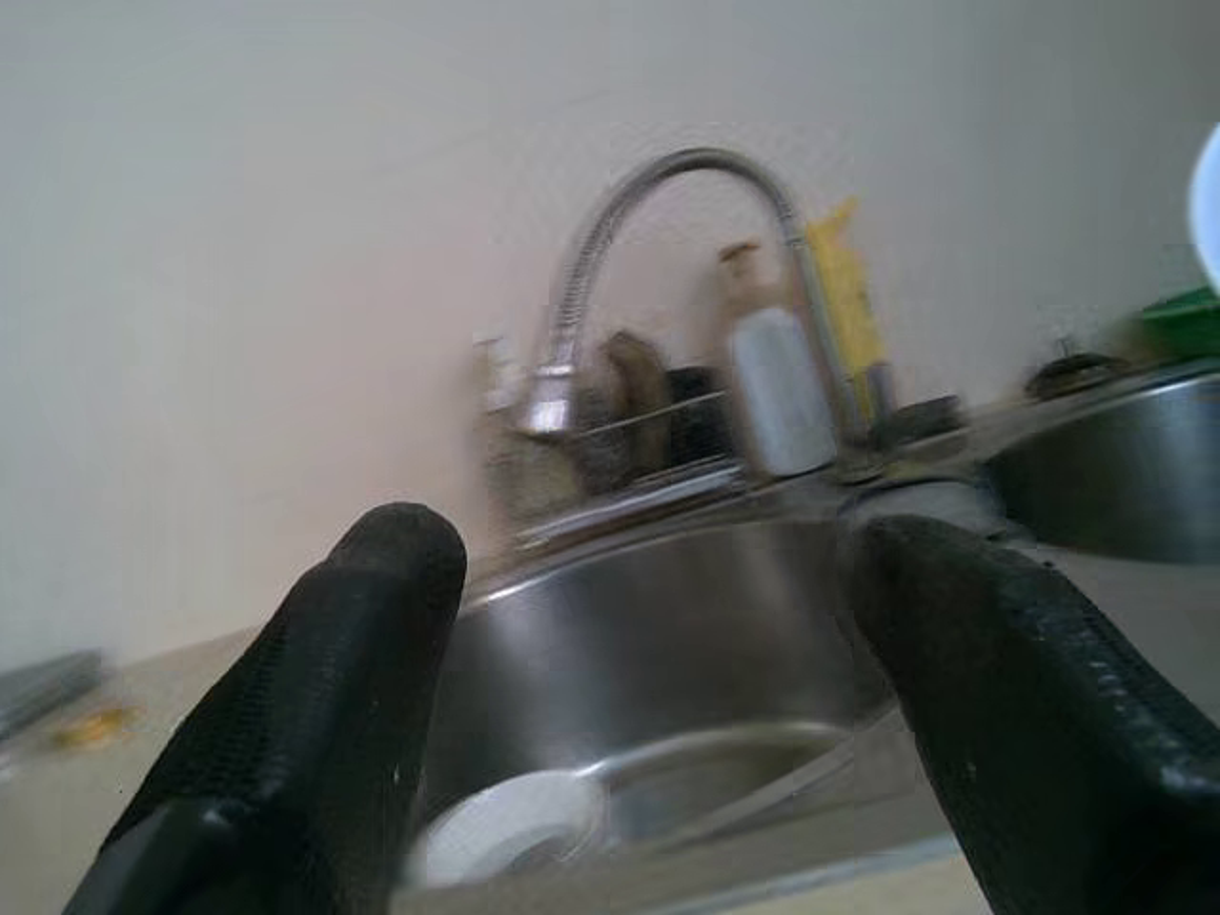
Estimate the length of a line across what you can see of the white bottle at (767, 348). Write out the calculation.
Real span: about 18.9 cm
Opposite edges: (739, 244), (801, 472)
Span in pixels = sqrt((801 - 739)^2 + (472 - 244)^2) = 236 px
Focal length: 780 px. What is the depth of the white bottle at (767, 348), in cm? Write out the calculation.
Depth = focal length * real span / span in pixels = 780 * 18.9 / 236 = 62.5 cm
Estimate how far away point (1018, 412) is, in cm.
61.3
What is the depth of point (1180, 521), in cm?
54.8
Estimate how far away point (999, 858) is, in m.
0.074
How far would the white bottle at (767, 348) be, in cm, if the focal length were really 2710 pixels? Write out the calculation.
Depth = focal length * real span / span in pixels = 2710 * 18.9 / 236 = 217.0 cm
